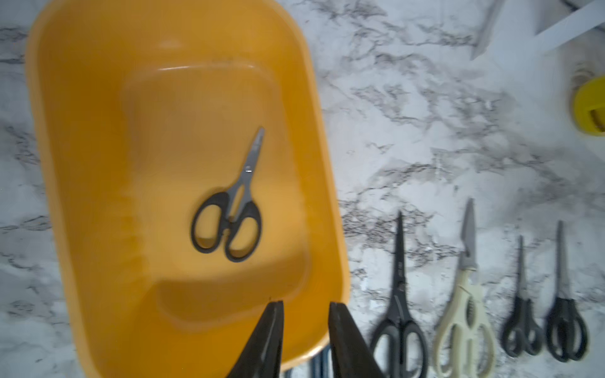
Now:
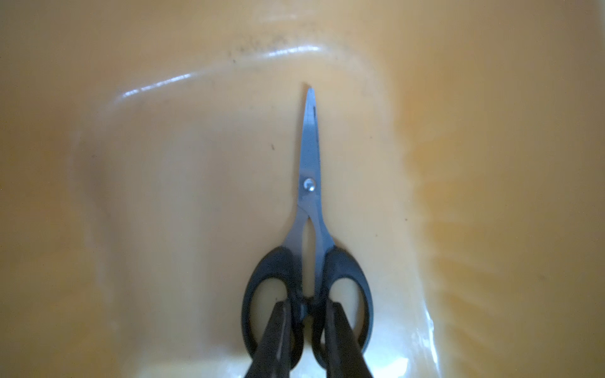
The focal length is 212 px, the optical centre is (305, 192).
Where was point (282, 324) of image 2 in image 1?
on the gripper
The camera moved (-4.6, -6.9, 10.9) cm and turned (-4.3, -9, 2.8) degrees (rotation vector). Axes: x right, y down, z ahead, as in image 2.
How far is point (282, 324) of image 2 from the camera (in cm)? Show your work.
In image 1: it moves with the camera, so can't triangulate
Estimated depth ≈ 7.7 cm
